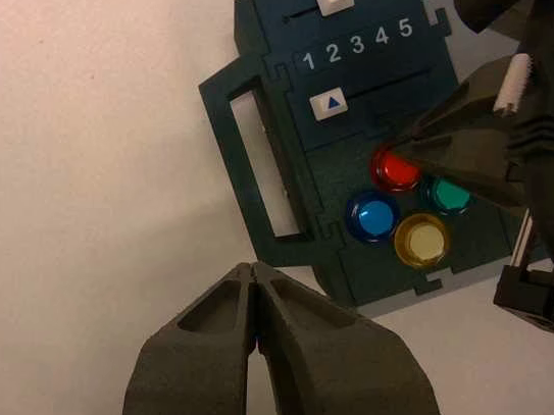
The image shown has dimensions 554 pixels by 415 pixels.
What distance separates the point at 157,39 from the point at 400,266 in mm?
241

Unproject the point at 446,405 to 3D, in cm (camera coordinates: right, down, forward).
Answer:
(13.6, 16.1, 37.8)

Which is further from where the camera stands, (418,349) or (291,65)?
(418,349)

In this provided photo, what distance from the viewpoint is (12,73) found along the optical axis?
1.056 ft

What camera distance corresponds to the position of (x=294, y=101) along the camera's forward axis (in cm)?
26.2

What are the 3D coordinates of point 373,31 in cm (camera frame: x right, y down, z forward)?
(5.6, -10.3, 26.3)

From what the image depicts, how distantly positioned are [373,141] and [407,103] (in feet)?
0.097

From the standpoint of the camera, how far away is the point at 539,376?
383 mm

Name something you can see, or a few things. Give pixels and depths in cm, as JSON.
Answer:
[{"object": "button", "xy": [397, 172], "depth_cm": 26.5}]

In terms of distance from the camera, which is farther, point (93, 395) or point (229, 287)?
point (93, 395)

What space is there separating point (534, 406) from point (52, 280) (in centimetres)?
40.3

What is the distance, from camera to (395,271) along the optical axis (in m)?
0.278

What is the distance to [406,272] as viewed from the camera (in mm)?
279

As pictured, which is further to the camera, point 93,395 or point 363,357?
point 93,395

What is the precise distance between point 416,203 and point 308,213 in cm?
6.5

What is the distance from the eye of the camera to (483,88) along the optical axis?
0.190 metres

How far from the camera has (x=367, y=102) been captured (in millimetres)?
267

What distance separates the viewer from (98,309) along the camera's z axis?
0.344 metres
